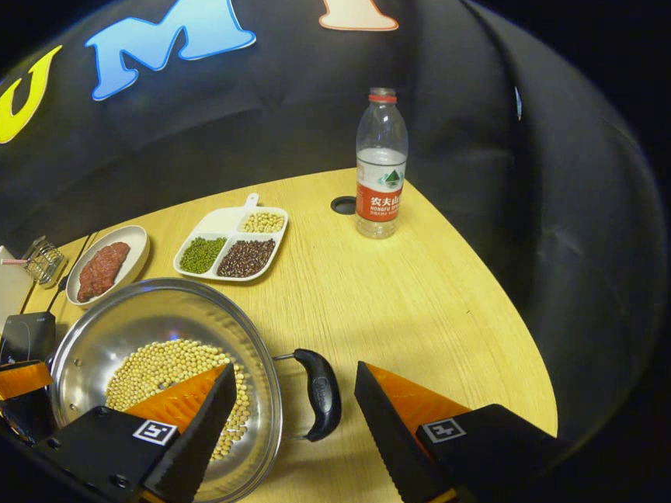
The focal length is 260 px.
the spot at [350, 131] camera depth: 48.4 centimeters.
camera depth of the spot at [191, 231]: 39.5 centimeters.
closest between the spot at [278, 225] and the spot at [189, 341]: The spot at [189, 341].
distant one of the spot at [327, 339], the spot at [259, 88]: The spot at [259, 88].
the spot at [384, 156] distance from lens: 26.4 centimeters.
